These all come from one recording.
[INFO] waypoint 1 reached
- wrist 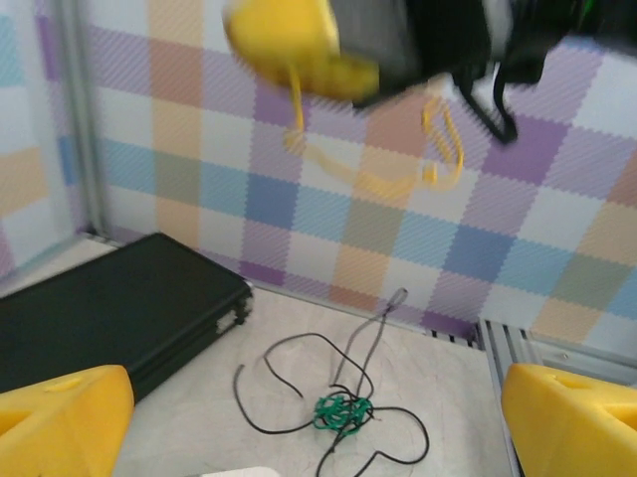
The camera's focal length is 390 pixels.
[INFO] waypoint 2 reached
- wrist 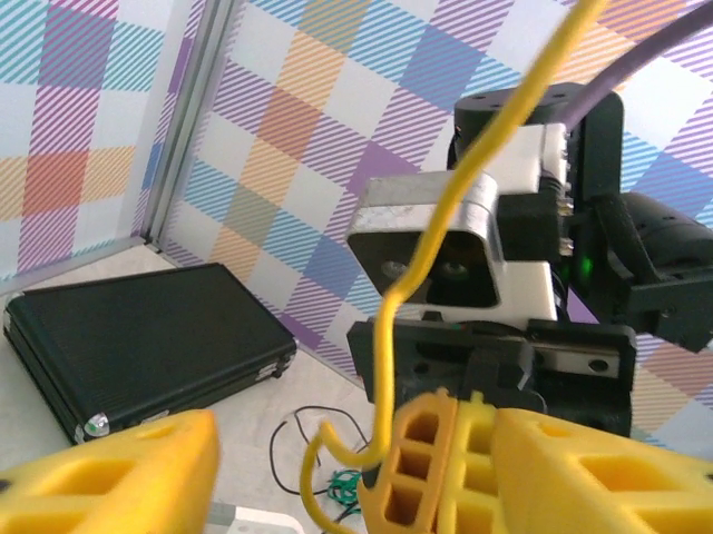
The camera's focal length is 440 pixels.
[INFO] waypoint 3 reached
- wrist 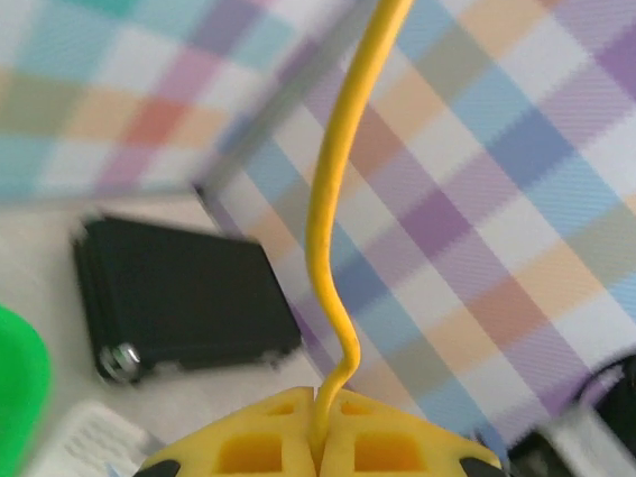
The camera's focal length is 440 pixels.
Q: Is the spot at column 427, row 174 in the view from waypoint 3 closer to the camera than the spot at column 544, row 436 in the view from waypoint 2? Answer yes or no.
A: No
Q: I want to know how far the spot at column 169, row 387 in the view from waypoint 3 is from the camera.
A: Roughly 52.7 centimetres
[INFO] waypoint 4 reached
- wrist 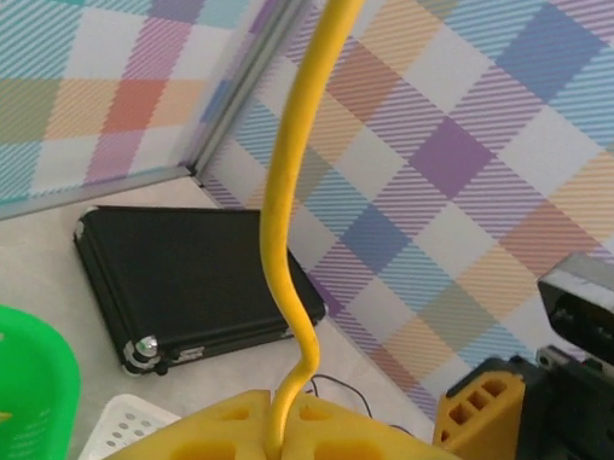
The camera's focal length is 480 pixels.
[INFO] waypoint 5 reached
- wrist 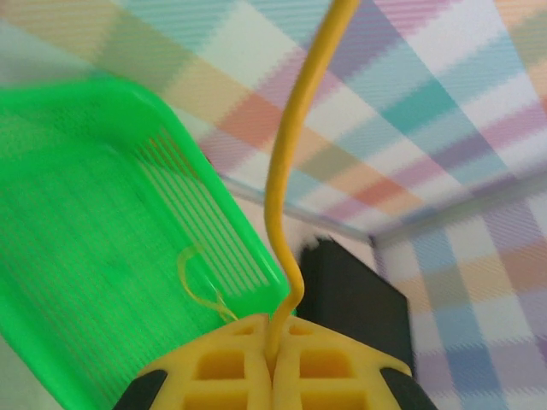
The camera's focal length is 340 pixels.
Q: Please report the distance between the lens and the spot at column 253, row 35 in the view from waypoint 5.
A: Roughly 37.6 centimetres
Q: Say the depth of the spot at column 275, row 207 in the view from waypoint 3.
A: Roughly 84.2 centimetres
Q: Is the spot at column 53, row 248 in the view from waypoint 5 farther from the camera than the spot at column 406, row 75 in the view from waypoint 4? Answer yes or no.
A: No
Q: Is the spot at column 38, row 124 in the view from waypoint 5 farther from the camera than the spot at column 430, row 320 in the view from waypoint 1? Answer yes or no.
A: No
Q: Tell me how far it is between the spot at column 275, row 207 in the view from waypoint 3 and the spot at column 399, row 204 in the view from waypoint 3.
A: Roughly 24.2 centimetres
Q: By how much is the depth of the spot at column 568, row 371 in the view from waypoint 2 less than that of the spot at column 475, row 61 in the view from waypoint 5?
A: 27.6 centimetres
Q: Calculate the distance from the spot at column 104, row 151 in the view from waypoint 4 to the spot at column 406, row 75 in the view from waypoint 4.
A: Roughly 45.3 centimetres
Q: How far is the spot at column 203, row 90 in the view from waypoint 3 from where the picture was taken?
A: Roughly 65.4 centimetres
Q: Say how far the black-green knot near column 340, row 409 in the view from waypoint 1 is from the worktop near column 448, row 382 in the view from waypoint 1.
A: Roughly 18.5 centimetres
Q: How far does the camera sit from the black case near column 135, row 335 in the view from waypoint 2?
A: Roughly 50.7 centimetres
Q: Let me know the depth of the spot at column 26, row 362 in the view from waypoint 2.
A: Roughly 46.6 centimetres
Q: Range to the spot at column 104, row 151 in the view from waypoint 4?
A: Roughly 66.9 centimetres
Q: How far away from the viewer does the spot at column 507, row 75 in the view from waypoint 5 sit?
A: Roughly 45.7 centimetres
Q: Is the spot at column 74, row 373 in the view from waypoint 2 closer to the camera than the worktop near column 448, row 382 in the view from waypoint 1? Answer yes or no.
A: Yes
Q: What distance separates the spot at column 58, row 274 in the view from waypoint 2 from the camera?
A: Roughly 64.2 centimetres
